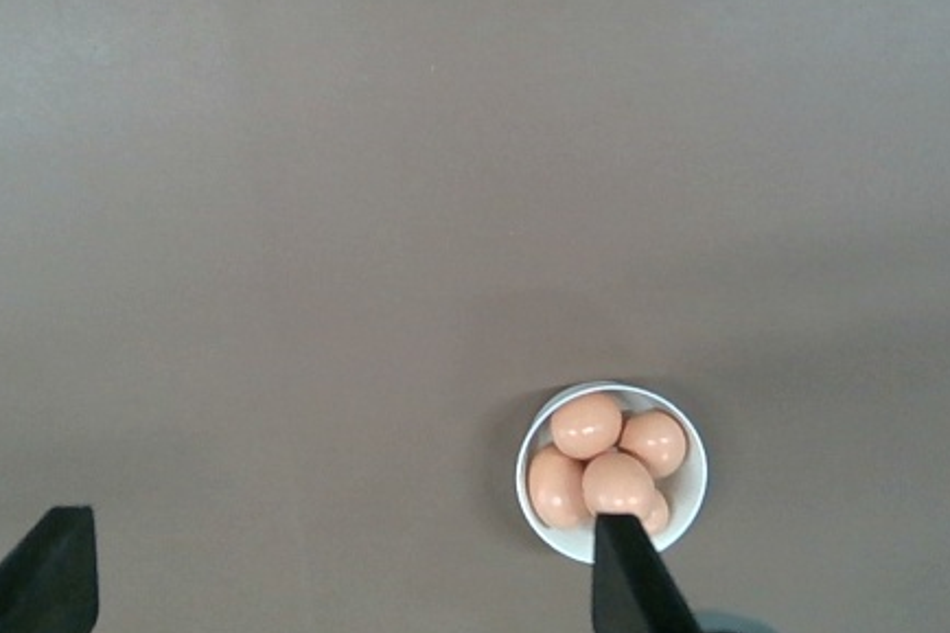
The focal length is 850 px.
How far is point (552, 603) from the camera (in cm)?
59.0
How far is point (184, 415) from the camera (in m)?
0.579
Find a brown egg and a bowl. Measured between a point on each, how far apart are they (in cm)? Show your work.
Brown egg: at (585, 428), depth: about 52.1 cm
Bowl: at (688, 487), depth: about 53.7 cm
Gap across the image: about 8.1 cm
Depth gap = 53.7 - 52.1 = 1.6 cm
Distance = sqrt(gap across the image^2 + depth gap^2) = sqrt(8.1^2 + 1.6^2) = 8.3 cm
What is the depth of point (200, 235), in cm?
56.2
